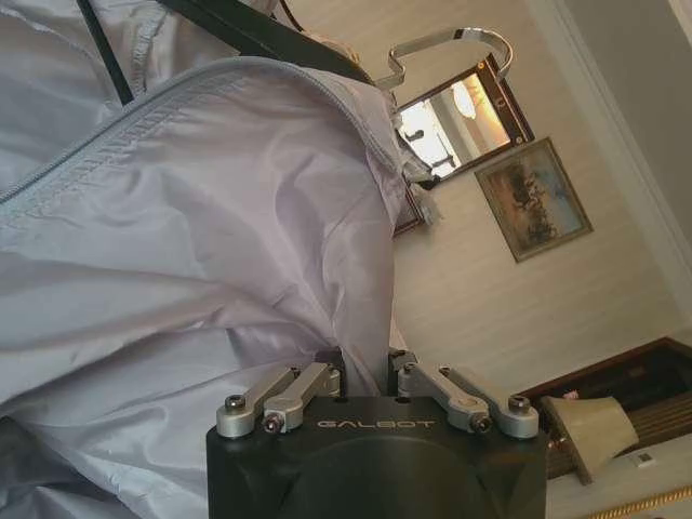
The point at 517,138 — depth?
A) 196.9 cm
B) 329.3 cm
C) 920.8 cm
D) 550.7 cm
B

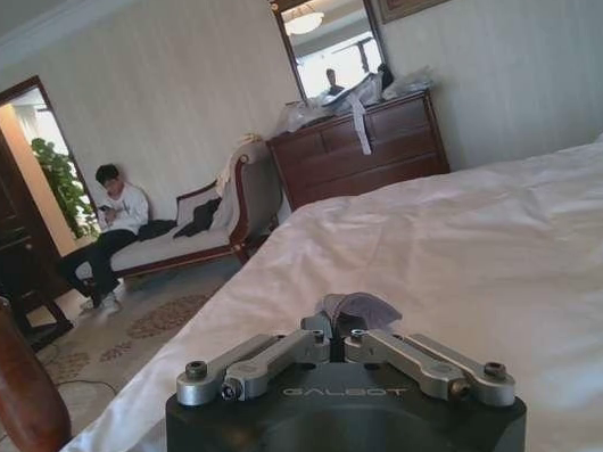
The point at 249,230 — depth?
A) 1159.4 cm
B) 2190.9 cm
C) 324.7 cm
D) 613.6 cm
C

